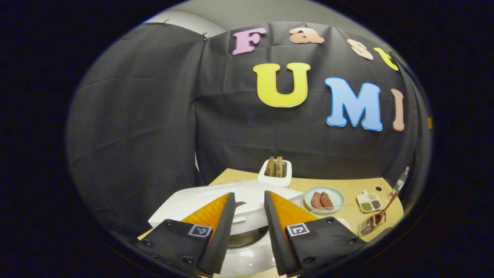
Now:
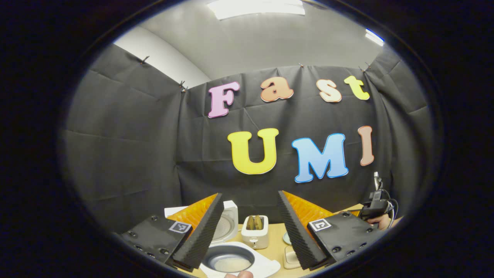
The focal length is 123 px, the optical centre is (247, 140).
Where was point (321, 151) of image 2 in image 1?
[356, 96]
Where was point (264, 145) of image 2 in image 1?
[294, 77]
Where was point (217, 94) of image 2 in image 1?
[242, 37]
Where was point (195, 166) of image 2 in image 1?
[215, 101]
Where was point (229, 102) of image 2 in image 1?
[255, 41]
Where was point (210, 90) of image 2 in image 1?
[234, 34]
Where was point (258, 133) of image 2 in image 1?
[288, 66]
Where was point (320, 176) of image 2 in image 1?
[354, 123]
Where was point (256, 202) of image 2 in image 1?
[278, 144]
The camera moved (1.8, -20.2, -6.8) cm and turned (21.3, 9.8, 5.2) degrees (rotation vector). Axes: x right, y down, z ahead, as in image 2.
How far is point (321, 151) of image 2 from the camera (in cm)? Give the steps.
In image 1: (356, 96)
Lens distortion: too large to triangulate
Depth by eye: about 66.0 cm
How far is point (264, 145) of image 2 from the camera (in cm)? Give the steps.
In image 1: (294, 77)
Lens distortion: too large to triangulate
Depth by eye: about 77.8 cm
